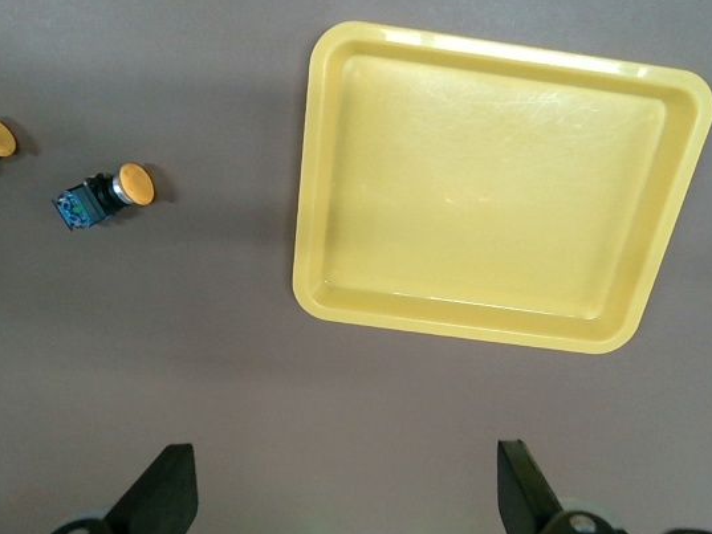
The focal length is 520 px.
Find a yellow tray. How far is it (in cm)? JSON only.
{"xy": [493, 188], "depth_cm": 46.8}
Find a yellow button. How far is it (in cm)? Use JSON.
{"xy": [134, 182], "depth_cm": 45.0}
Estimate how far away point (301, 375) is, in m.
0.55
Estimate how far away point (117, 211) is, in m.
0.47
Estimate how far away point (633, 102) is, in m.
0.44
